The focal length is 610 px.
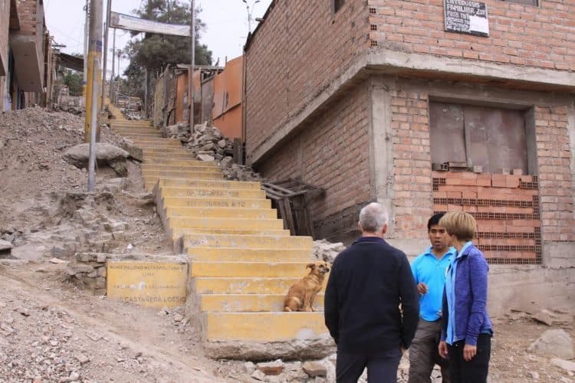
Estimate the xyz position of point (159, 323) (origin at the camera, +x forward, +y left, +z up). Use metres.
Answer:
(6.52, 1.36, -1.41)

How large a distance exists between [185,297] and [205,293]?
0.41 m

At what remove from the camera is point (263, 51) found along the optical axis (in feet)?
44.9

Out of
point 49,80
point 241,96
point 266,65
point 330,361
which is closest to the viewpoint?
point 330,361

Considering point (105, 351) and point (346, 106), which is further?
point (346, 106)

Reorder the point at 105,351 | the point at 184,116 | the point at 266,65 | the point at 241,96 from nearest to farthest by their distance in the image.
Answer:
the point at 105,351 → the point at 266,65 → the point at 241,96 → the point at 184,116

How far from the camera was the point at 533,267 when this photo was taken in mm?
8828

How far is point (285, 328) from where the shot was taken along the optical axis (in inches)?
244

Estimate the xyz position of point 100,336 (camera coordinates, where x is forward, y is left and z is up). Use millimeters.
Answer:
(5527, 1691, -1316)

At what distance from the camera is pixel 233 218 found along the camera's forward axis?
941 centimetres

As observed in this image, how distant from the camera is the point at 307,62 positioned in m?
10.9

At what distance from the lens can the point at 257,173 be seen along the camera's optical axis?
14.1 metres

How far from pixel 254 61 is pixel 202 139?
2.63 m

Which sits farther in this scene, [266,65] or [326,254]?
[266,65]

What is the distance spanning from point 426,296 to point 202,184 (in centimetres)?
688

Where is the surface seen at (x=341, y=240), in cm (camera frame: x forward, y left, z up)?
(940, -83, -76)

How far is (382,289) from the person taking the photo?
144 inches

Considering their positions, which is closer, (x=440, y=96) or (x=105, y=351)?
(x=105, y=351)

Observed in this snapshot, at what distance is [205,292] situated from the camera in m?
6.94

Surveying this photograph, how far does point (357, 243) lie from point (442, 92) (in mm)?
5800

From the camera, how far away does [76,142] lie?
12.1 metres

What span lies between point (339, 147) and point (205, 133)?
726 cm

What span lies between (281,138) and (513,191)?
466cm
